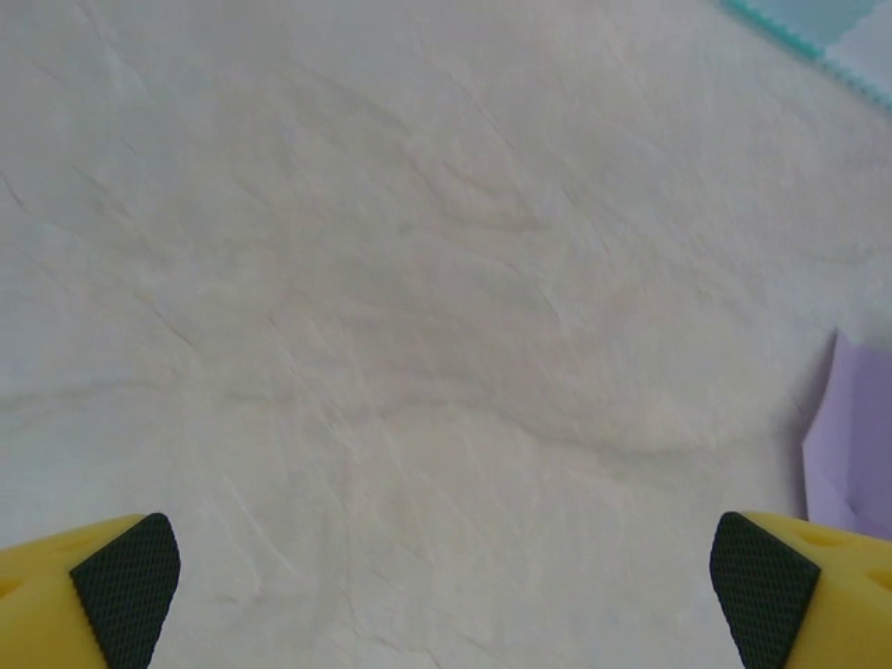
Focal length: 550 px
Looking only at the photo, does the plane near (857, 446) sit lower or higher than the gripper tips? higher
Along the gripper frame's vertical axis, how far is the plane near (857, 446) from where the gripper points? down 13.2 cm
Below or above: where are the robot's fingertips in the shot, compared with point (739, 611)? above
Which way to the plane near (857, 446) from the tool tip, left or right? right
